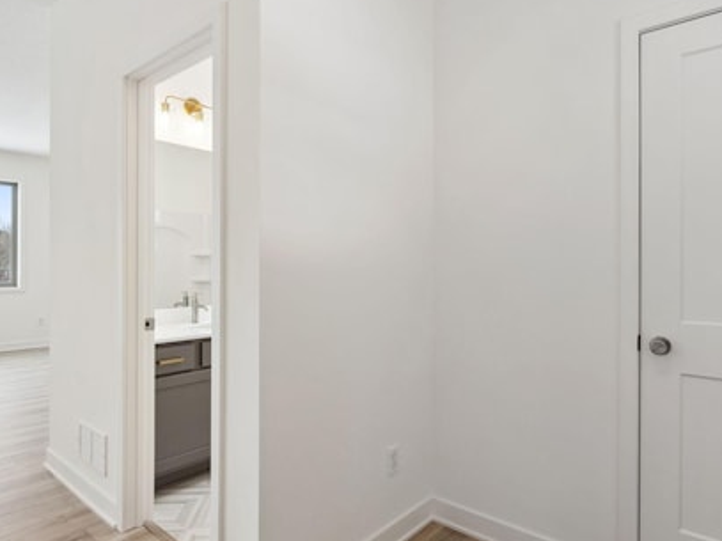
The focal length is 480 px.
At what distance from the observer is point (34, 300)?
680 centimetres

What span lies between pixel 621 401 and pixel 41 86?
15.9ft

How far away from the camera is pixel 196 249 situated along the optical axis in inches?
147

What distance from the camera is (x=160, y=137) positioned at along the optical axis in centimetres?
354

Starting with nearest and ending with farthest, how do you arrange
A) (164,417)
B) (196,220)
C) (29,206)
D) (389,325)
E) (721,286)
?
(721,286) < (389,325) < (164,417) < (196,220) < (29,206)

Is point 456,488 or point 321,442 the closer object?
point 321,442

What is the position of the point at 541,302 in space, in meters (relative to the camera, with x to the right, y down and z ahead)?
(0.73, 0.13, 1.95)

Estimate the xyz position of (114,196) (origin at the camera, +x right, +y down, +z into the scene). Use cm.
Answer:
(-114, -35, 224)

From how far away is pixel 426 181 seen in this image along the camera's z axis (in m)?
2.26

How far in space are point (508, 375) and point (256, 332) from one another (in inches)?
44.1

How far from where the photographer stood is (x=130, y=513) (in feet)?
7.25

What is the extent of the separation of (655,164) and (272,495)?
172cm

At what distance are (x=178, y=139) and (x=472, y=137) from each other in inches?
95.6

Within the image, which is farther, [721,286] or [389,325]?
[389,325]

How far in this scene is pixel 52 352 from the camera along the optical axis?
9.35 feet

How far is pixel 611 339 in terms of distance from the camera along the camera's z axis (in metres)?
1.77

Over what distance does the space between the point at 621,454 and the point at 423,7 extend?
206cm

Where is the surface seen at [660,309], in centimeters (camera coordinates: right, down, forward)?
(105, 14, 167)

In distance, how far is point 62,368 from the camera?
107 inches

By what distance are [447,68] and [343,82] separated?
0.67m

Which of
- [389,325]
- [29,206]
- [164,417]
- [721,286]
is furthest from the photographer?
[29,206]

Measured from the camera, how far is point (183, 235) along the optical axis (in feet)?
12.1
